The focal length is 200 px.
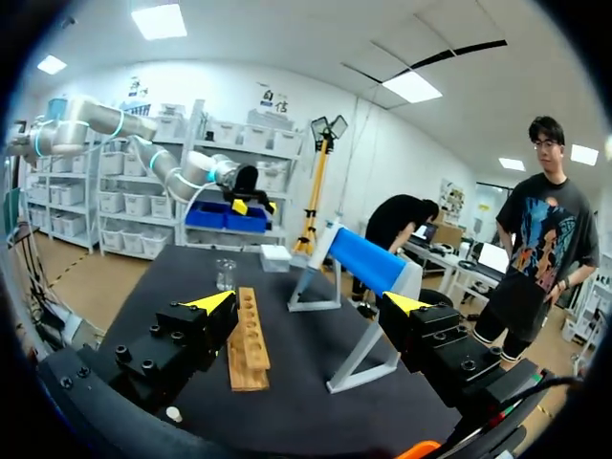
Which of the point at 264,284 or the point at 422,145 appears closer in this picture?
the point at 264,284

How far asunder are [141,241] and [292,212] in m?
1.881

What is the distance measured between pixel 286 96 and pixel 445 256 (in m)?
2.613

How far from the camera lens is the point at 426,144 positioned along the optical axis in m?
3.258

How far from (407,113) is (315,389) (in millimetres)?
3611

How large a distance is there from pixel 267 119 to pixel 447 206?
161.37 inches

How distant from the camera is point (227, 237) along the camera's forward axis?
223.0 cm

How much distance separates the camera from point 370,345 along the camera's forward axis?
265mm

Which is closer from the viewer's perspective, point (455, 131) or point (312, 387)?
point (312, 387)

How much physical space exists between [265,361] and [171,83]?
3019 mm

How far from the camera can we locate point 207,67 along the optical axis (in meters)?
1.788

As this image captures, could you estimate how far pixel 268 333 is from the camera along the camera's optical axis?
42.5 centimetres

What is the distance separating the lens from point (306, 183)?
263.2 cm

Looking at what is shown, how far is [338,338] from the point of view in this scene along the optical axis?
448 mm

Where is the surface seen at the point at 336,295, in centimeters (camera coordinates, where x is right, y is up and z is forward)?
(7.9, -22.0, 58.3)

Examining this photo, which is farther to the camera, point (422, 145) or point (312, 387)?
point (422, 145)

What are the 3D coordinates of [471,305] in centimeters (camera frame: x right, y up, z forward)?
(237.3, -120.5, 206.3)

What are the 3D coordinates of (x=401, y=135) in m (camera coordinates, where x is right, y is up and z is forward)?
(1.577, 1.529, 3.012)

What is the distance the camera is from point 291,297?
0.603m

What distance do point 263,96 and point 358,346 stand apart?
8.903 feet

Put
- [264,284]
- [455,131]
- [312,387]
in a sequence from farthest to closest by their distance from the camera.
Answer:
[455,131], [264,284], [312,387]

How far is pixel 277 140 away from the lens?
1918 millimetres

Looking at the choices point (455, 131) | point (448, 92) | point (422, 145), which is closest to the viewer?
point (448, 92)
